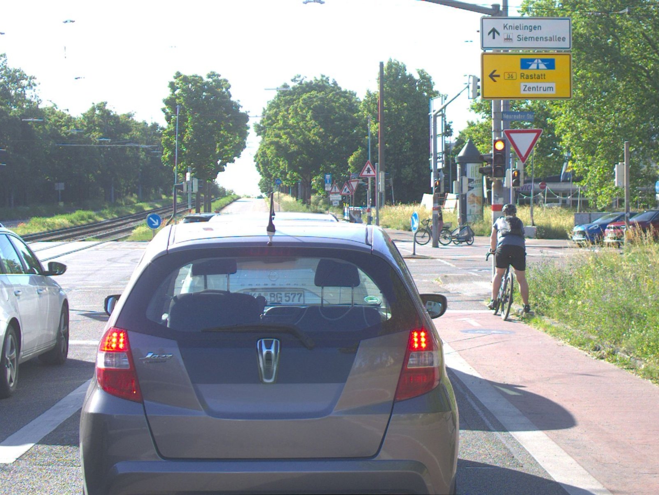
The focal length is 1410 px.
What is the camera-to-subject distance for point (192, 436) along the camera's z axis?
19.0 ft

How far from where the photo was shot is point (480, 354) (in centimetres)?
1588

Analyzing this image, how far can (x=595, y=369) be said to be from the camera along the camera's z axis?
1459cm

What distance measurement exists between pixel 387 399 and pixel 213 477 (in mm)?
789

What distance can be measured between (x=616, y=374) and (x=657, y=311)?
216cm

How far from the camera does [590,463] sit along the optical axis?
9017 millimetres

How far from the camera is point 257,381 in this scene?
5.90m

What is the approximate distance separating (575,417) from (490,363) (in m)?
3.93

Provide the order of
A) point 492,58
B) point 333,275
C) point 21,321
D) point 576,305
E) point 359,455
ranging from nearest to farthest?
point 359,455
point 333,275
point 21,321
point 576,305
point 492,58

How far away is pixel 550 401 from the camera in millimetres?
11946

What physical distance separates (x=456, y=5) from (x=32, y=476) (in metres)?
22.6

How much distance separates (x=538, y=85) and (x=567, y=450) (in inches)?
837

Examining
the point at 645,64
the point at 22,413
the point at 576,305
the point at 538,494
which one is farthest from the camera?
the point at 645,64

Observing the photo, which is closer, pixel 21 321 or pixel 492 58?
pixel 21 321

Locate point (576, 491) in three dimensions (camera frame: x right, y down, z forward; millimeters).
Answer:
(1426, 1394, 8145)

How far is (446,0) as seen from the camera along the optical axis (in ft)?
96.7

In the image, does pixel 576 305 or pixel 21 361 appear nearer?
pixel 21 361

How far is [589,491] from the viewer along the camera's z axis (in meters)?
8.04

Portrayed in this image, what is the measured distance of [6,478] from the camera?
833 cm

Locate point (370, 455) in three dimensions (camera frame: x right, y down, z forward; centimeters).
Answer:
(17, 85, 583)

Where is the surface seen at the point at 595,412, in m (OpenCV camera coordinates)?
(2.16, 1.33, 11.42)

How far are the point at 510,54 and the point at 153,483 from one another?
82.1 ft

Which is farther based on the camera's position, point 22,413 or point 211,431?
point 22,413
